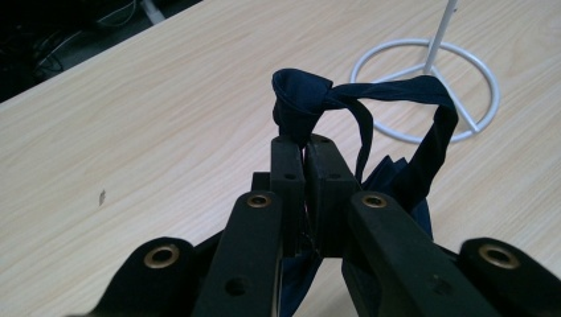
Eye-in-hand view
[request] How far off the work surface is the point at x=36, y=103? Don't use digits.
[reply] Zero millimetres
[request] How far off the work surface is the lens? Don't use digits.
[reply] Two hundred twenty-nine millimetres
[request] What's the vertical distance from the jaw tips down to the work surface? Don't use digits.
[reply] One hundred twenty-nine millimetres
